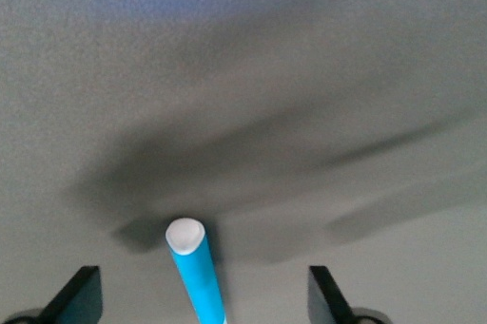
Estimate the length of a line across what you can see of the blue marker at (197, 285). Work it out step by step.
Actual span ≈ 1.4 cm
Edges: (187, 290), (216, 279)
Span in pixels = sqrt((216 - 187)^2 + (290 - 279)^2) = 31 px
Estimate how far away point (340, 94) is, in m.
0.104
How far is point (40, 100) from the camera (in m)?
0.100
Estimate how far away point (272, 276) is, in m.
0.184
